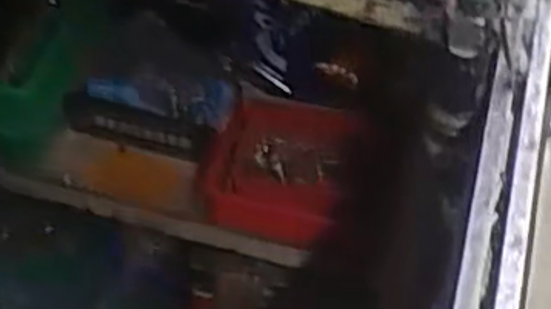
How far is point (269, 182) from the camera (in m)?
0.98
